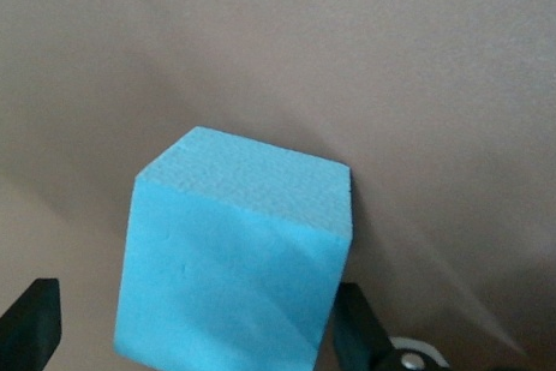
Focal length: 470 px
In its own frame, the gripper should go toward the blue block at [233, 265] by 0 inches right and 1 inch up.
